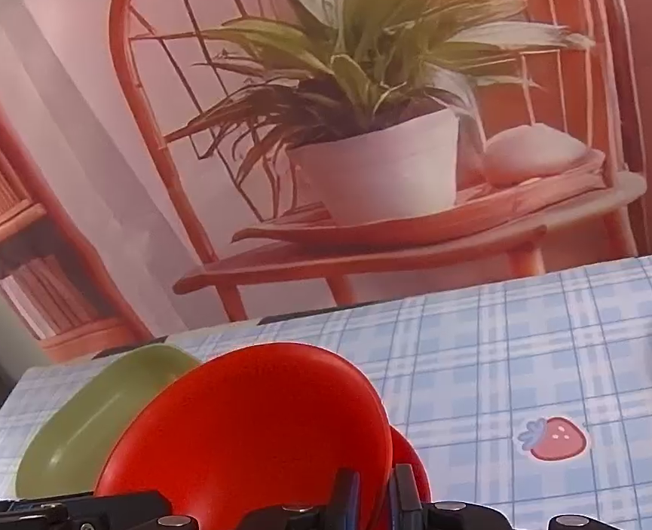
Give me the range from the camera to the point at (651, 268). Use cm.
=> About 29.3 cm from the camera.
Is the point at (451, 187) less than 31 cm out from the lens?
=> no
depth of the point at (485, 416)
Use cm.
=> Looks like 25.4 cm.
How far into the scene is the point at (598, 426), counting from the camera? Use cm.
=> The depth is 22.1 cm.
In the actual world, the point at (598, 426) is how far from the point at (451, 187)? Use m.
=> The distance is about 0.274 m.
